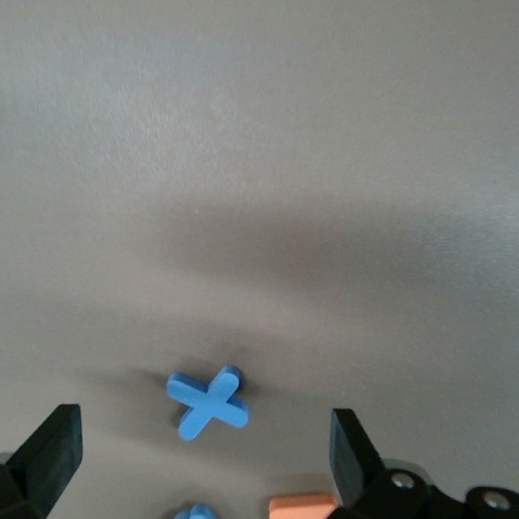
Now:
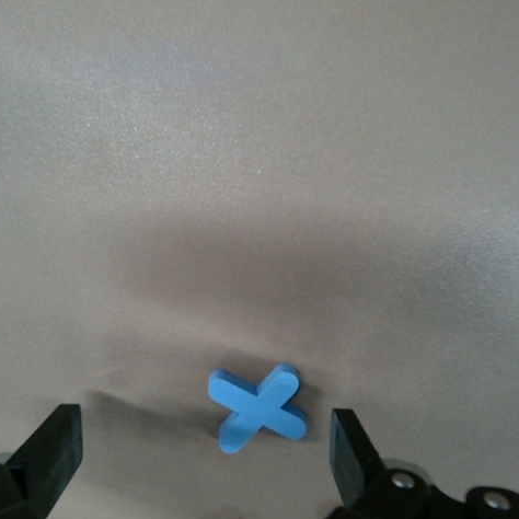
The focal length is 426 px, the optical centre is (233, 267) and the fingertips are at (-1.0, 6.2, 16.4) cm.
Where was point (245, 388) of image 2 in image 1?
[197, 387]
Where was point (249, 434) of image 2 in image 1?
[202, 424]
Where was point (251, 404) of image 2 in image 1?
[202, 400]
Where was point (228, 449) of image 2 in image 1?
[186, 437]
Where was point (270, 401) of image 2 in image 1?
[217, 397]
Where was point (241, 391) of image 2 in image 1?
[193, 390]
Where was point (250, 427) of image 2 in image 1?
[202, 419]
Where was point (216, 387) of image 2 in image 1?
[172, 387]
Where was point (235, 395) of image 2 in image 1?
[189, 393]
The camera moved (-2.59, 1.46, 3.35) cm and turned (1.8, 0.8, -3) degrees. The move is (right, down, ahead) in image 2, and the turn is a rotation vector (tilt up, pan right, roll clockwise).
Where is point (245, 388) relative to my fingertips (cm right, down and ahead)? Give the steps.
Match in image 1: (197, 387)
Lens distortion: small
Corrected for the turn = (197, 387) rotated by (-1.8, -0.8, 3) degrees = (184, 400)
Disparity in x = 184 - 245 = -61 px
Pixels from centre = 184 - 233 = -49 px
Depth = (focal length * move right - pixels from centre * move ahead) / disparity = (426 * (-2.59) - (-49) * 3.35) / (-61) = (-1103.34 - (-164.15)) / (-61) = -939.19 / (-61) = 15.4 cm
Right of the camera = (x - centre x) * depth / focal length = (245 - 233) * 15.4 / 426 = 0.4 cm
Down from the camera = (y - centre y) * depth / focal length = (388 - 267) * 15.4 / 426 = 4.4 cm
Offset = (right, down, depth) - fingertips = (0.4, 4.4, 15.4) - (-1.0, 6.2, 16.4) = (1.4, -1.8, -1.0) cm
Between the fingers? no
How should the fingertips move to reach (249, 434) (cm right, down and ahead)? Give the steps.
Match in image 1: (202, 424)
Lens distortion: small
Corrected for the turn = (202, 424) rotated by (-1.8, -0.8, 3) degrees = (187, 438)
Disparity in x = 187 - 249 = -62 px
Pixels from centre = 187 - 233 = -46 px
Depth = (focal length * move right - pixels from centre * move ahead) / disparity = (426 * (-2.59) - (-46) * 3.35) / (-62) = (-1103.34 - (-154.1)) / (-62) = -949.24 / (-62) = 15.3 cm
Right of the camera = (x - centre x) * depth / focal length = (249 - 233) * 15.3 / 426 = 0.6 cm
Down from the camera = (y - centre y) * depth / focal length = (434 - 267) * 15.3 / 426 = 6.0 cm
Offset = (right, down, depth) - fingertips = (0.6, 6.0, 15.3) - (-1.0, 6.2, 16.4) = (1.6, -0.2, -1.1) cm
Between the fingers? yes
